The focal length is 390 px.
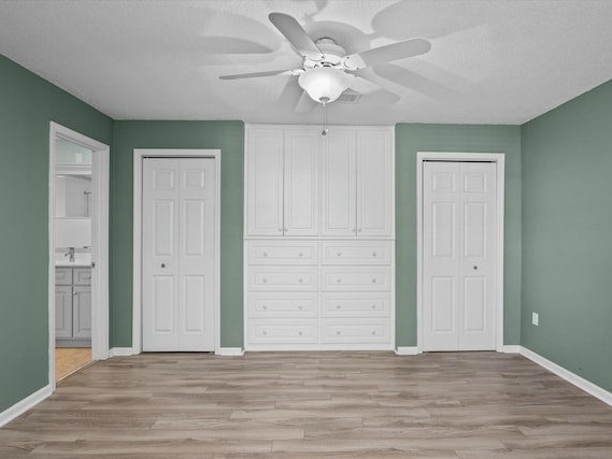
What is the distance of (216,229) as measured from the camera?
4190mm

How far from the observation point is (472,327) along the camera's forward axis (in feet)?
13.9

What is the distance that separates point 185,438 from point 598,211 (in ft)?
11.5

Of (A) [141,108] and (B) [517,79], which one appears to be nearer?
(B) [517,79]

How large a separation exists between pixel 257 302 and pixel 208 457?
2.02 m

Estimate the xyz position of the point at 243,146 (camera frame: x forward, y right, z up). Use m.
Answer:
(4.22, -0.67, 0.89)

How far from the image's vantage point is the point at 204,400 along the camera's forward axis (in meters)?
3.07

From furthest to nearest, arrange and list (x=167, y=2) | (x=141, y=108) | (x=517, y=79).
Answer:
(x=141, y=108) > (x=517, y=79) > (x=167, y=2)

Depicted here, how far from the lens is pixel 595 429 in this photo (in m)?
2.55

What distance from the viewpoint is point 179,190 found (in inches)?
166

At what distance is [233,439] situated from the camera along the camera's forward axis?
2.49 meters

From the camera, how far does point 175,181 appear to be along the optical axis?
4222mm

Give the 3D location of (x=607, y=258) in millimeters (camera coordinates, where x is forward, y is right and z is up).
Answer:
(3012, 2370, -229)

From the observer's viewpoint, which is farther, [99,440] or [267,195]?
[267,195]

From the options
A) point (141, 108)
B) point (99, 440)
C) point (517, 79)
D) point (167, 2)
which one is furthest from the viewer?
point (141, 108)

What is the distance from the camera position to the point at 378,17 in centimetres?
213

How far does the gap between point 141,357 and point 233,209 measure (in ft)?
5.95

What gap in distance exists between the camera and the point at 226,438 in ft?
8.21

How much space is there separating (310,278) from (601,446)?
271 cm

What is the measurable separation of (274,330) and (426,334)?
1.65 m

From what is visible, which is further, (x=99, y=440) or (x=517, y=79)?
(x=517, y=79)

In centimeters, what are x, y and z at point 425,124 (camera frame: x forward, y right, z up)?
(422, 130, 115)

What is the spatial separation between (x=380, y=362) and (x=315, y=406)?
45.7 inches
